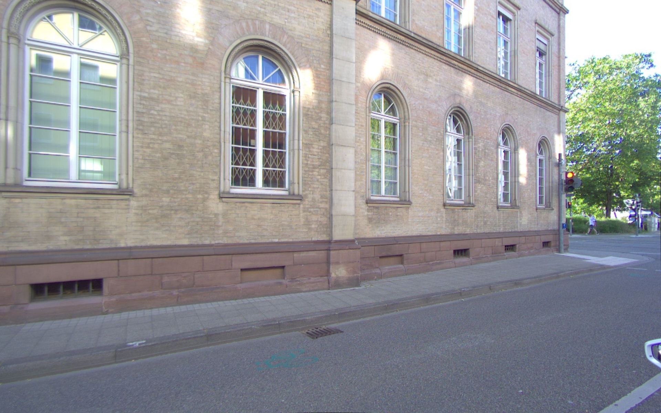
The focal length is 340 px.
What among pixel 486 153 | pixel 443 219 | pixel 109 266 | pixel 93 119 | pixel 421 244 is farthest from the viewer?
pixel 486 153

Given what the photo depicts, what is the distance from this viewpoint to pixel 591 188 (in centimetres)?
3983

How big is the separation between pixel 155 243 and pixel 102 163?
1698mm

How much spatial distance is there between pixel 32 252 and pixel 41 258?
0.15 m

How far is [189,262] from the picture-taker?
18.5 ft

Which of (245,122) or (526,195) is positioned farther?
(526,195)

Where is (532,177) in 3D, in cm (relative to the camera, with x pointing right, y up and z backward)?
(780, 118, -1325)

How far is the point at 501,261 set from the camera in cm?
1048

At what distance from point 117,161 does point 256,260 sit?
2.67m

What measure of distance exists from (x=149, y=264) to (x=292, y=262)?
7.91 ft

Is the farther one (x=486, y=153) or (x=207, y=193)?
(x=486, y=153)

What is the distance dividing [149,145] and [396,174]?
5731mm

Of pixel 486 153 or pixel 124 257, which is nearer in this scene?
pixel 124 257

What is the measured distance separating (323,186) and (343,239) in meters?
1.14

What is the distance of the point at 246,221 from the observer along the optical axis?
6.17m

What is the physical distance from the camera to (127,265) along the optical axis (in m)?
5.21

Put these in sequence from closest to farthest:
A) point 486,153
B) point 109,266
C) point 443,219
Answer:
point 109,266, point 443,219, point 486,153

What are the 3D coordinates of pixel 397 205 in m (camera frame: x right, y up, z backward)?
(1.63, 0.09, -8.52)

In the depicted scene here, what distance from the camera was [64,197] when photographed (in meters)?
4.93

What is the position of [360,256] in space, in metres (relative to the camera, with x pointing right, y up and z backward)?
(0.62, -1.02, -7.65)

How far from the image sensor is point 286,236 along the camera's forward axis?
6.54 m

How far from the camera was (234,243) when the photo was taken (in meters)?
6.04

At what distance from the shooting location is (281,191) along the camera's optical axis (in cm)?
671
